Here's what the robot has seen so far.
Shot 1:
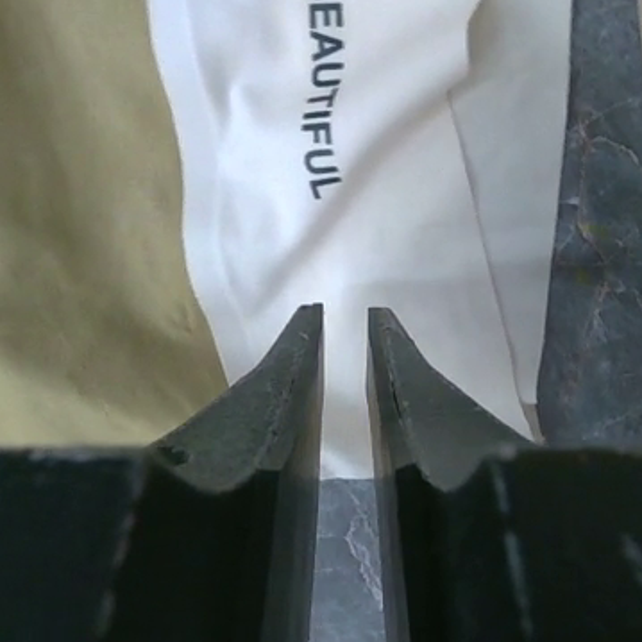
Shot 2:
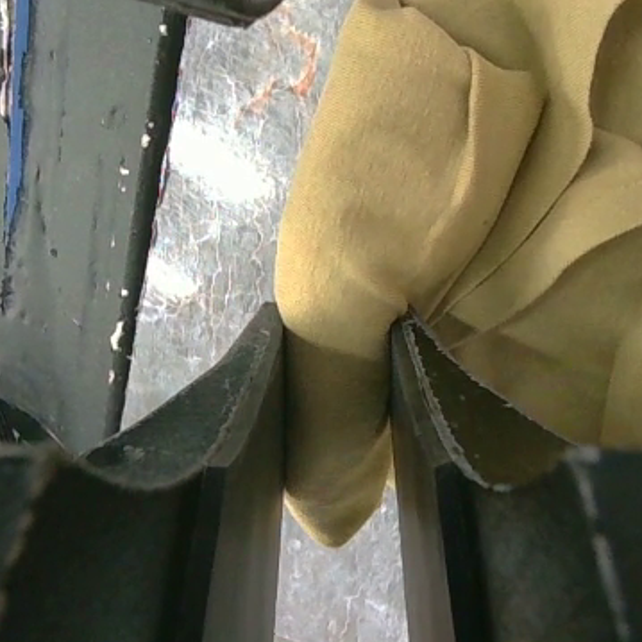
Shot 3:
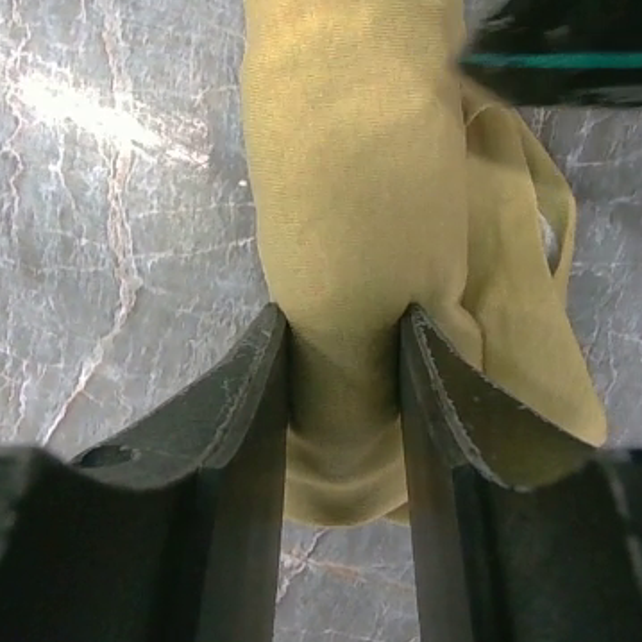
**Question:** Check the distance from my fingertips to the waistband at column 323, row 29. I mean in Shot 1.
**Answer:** 0.063 metres.

